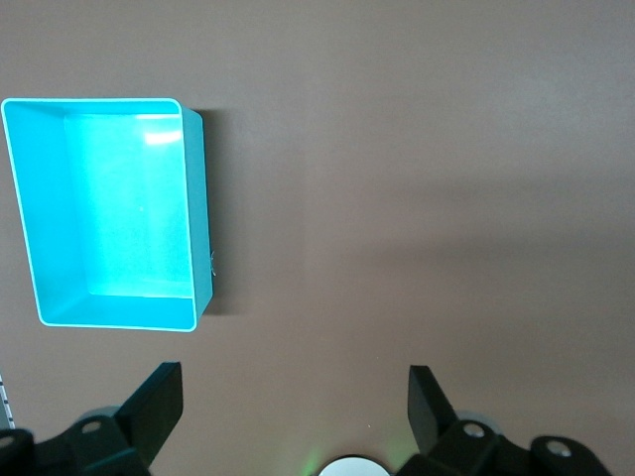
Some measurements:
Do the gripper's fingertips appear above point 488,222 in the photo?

no

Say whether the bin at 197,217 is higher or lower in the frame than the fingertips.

higher

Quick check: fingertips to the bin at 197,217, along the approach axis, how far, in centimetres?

around 40.6 cm

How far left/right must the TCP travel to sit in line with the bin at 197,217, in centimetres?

left: 17.0 cm

